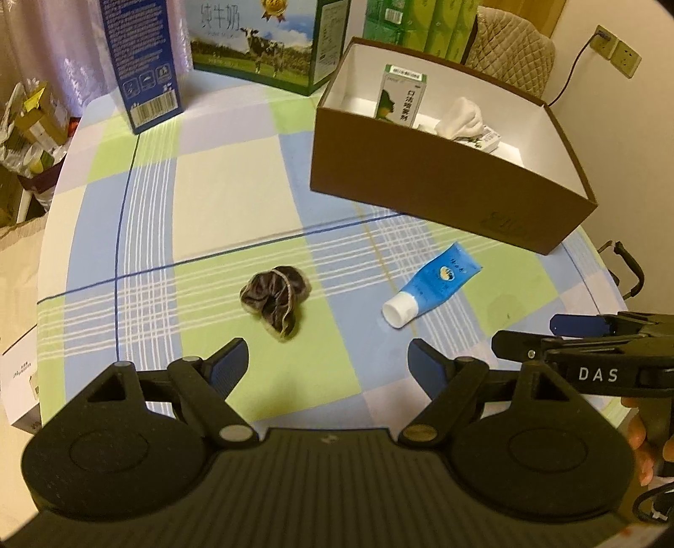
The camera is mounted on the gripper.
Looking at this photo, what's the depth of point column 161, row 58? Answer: About 329 mm.
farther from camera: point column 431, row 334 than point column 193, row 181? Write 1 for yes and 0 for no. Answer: 0
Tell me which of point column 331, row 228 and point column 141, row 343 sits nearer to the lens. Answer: Point column 141, row 343.
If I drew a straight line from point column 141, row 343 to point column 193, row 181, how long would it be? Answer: About 209 mm.
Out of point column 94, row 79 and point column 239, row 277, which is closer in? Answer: Point column 239, row 277.
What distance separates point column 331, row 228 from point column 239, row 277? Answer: About 115 mm.
